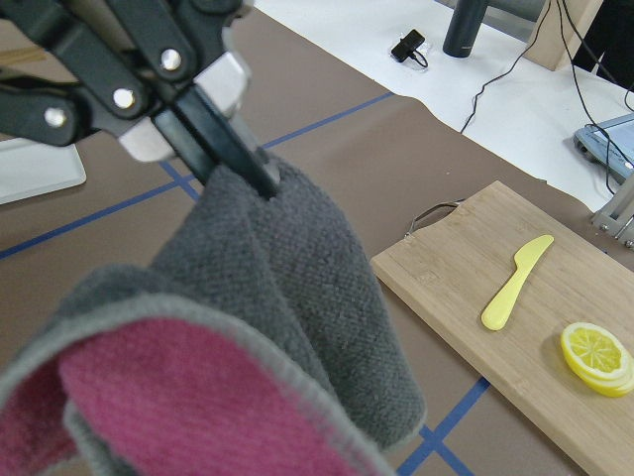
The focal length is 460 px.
What's the camera depth reading for the point at (369, 280)?
17.3 centimeters

Let me know the depth of the point at (579, 279).
50.0 centimeters

what is distance of the point at (466, 84) to the camera
104.5 centimeters

100 centimeters: is the point at (22, 231) farther than that from the camera?
no

Is the point at (17, 230) less than 99 centimeters from the camera?
yes

